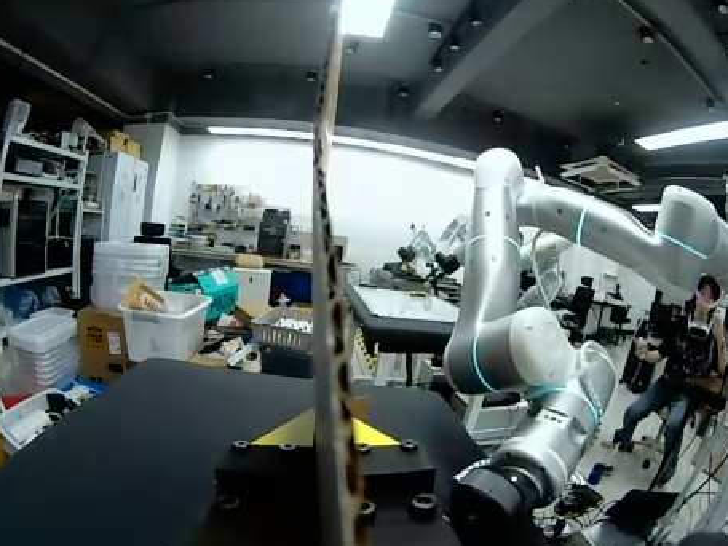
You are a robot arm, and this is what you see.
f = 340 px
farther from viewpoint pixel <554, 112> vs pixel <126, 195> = Pixel <554, 112>
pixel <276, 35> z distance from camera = 9.9 ft
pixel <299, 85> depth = 14.0 ft
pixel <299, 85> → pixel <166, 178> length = 7.8 ft
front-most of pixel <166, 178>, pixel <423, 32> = Pixel <423, 32>
